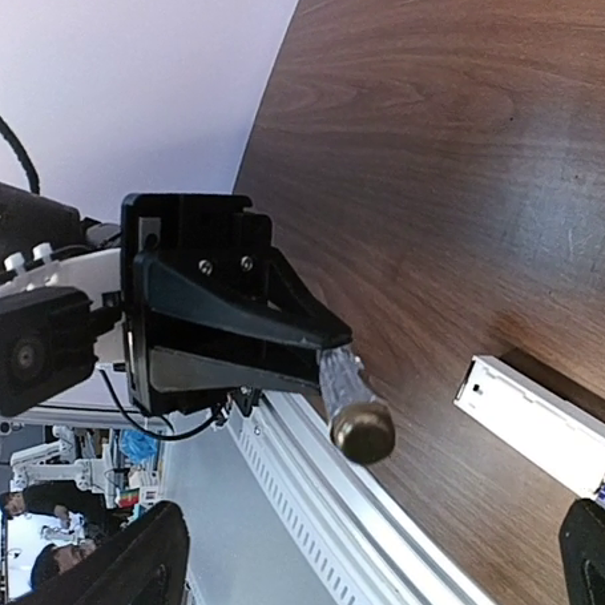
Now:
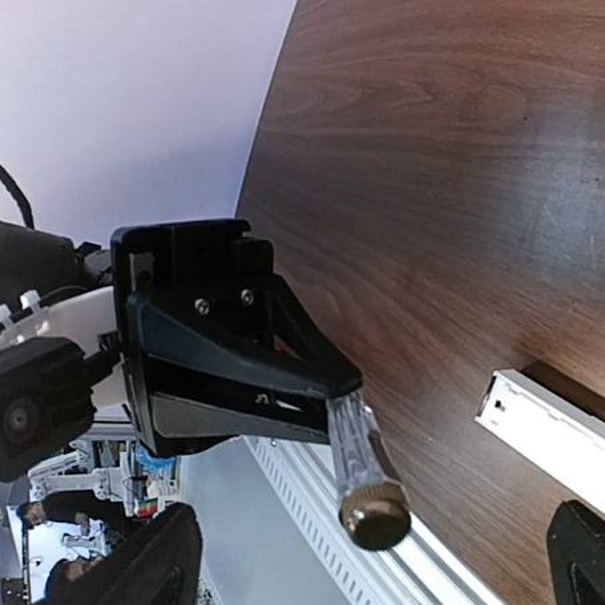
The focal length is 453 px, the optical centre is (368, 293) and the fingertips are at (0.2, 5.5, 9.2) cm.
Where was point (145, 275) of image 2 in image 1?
[152, 238]
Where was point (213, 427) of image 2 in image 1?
[208, 379]
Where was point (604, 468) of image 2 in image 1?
[576, 449]
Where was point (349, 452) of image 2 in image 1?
[339, 385]
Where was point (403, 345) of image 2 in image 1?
[387, 334]
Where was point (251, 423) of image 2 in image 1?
[246, 374]
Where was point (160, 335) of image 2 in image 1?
[164, 290]
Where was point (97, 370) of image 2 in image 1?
[102, 321]
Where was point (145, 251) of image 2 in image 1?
[154, 216]
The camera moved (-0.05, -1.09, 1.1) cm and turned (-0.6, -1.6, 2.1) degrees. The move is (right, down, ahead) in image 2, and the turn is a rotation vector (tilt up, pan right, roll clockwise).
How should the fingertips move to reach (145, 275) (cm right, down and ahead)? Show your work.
Match in image 1: (152, 238)
Lens distortion: too large to triangulate
Depth ≈ 16.5 cm
Right of the camera ≈ -8.9 cm
Down from the camera ≈ -0.7 cm
From the fingertips = (right, down, depth) − fingertips = (-8.9, -0.7, 16.5) − (0.2, 5.5, 9.2) = (-9.1, -6.2, 7.3) cm
Would closing now pinch that exact spot? no
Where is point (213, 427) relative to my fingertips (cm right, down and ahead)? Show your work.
Match in image 1: (208, 379)
Lens distortion: too large to triangulate
Depth ≈ 14.8 cm
Right of the camera ≈ -5.4 cm
Down from the camera ≈ 4.7 cm
From the fingertips = (right, down, depth) − fingertips = (-5.4, 4.7, 14.8) − (0.2, 5.5, 9.2) = (-5.6, -0.8, 5.6) cm
Would closing now pinch that exact spot? no
